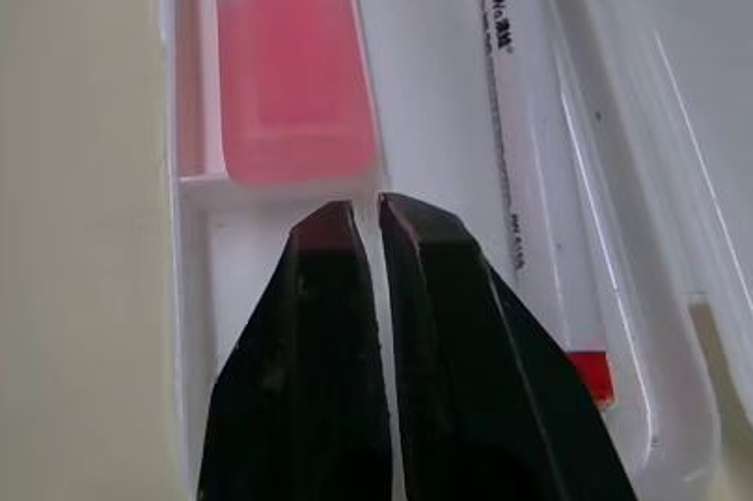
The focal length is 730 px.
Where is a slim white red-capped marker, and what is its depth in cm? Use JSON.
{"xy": [545, 220], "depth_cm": 13.8}
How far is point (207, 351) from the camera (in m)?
0.14
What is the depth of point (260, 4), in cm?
15.0
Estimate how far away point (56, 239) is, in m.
0.14
